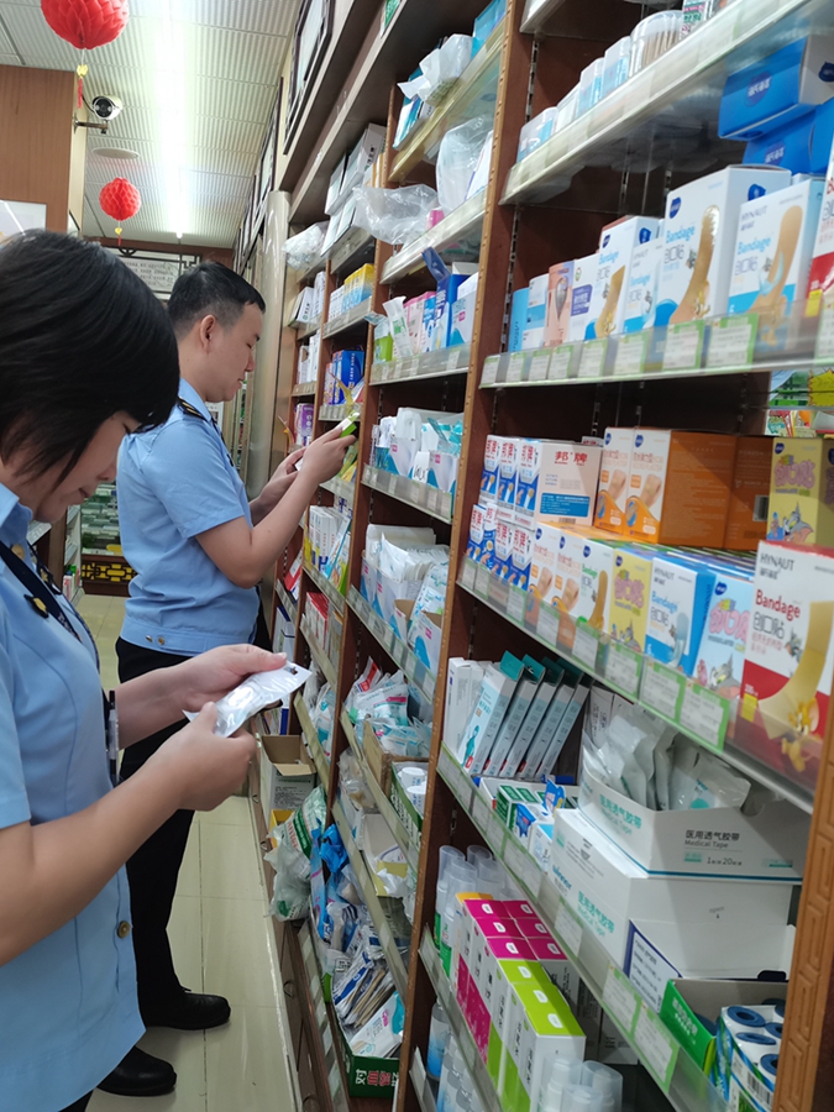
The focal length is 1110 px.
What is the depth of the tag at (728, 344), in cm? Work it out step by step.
Edge pixels: (731, 315), (731, 366)
Actual span ~ 4.0 cm
Span in the image = 366 - 315 = 51 px
Distance = focal length * actual span / span in the image = 1110 * 4.0 / 51 = 87.1 cm
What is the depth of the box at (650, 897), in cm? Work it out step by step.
Edge pixels: (547, 871), (782, 951)
Actual span ~ 24.9 cm
Span in the image = sqrt((782 - 547)**2 + (951 - 871)**2) = 248 px
Distance = focal length * actual span / span in the image = 1110 * 24.9 / 248 = 111.4 cm
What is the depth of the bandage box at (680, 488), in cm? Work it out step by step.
Edge pixels: (681, 431), (681, 545)
Actual span ~ 11.9 cm
Span in the image = 545 - 431 = 114 px
Distance = focal length * actual span / span in the image = 1110 * 11.9 / 114 = 115.9 cm
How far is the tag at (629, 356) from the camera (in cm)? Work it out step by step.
Edge pixels: (634, 333), (627, 375)
Actual span ~ 4.1 cm
Span in the image = sqrt((634 - 627)**2 + (375 - 333)**2) = 43 px
Distance = focal length * actual span / span in the image = 1110 * 4.1 / 43 = 105.8 cm
